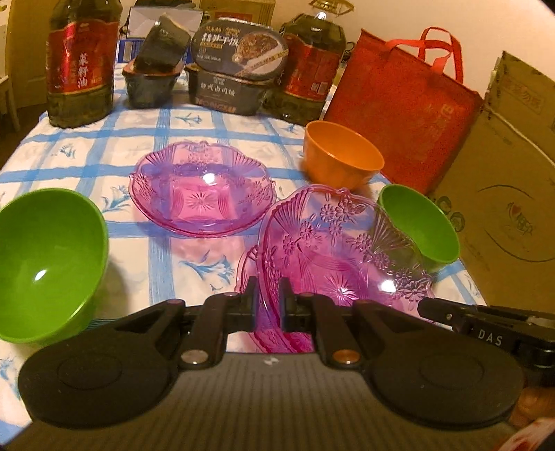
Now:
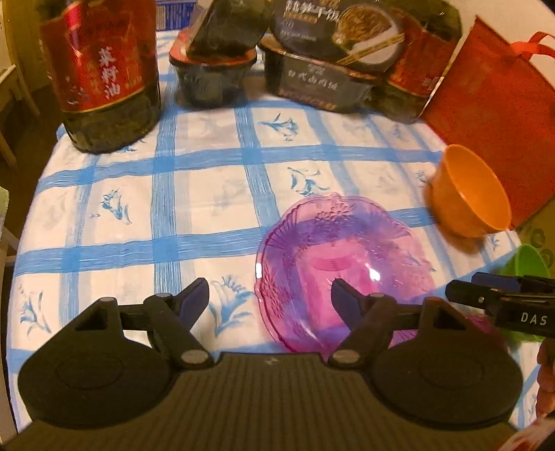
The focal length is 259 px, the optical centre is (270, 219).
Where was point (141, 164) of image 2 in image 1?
[90, 133]
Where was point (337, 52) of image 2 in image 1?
[235, 68]
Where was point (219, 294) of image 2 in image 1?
[114, 194]
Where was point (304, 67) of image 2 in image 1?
[211, 80]
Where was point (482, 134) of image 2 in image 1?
[370, 123]
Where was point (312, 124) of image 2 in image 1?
[214, 119]
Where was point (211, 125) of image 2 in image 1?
[141, 117]
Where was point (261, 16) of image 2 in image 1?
[180, 44]
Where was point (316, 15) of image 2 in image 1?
[222, 42]
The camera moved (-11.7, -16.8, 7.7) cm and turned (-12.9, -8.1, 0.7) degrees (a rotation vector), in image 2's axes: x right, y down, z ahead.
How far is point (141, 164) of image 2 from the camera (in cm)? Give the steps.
Match in image 1: (90, 133)
Lens distortion: too large to triangulate
Depth ≈ 28.7 cm
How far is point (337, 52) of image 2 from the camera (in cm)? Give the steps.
Match in image 1: (235, 68)
Lens distortion: too large to triangulate
Depth ≈ 32.1 cm
